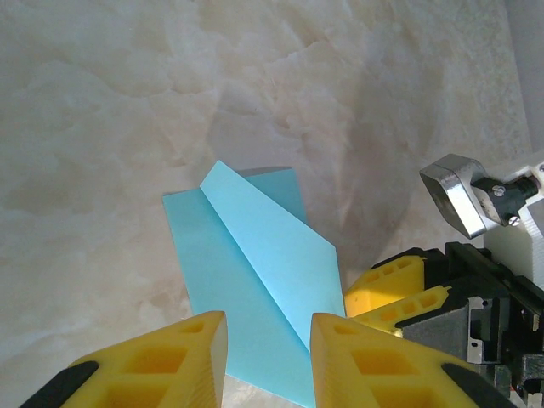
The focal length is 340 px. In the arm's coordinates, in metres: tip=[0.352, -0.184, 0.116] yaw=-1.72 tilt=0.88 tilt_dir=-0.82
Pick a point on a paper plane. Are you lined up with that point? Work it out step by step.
Paper plane: pixel (254, 255)
Spot straight below the gripper: (151, 302)
Offset right in the image: about 0.055 m
Offset up in the image: about 0.026 m
Image right, in the arm's axes = (cos(yaw), sin(yaw)) = (cos(-1.72), sin(-1.72)) = (-0.149, -0.989)
Image up, in the arm's axes = (-sin(yaw), cos(yaw)) = (0.989, -0.149)
Move = offset right * image right + offset up * image up = 0.055 * (-0.149, -0.989) + 0.026 * (0.989, -0.149) = (0.018, -0.058) m
New position = tip + move = (0.352, -0.184) + (0.018, -0.058) = (0.370, -0.242) m
Distance to move = sqrt(0.018^2 + (-0.058)^2) = 0.061 m
Lined up (within 0.02 m)? 0.061 >= 0.02, so no
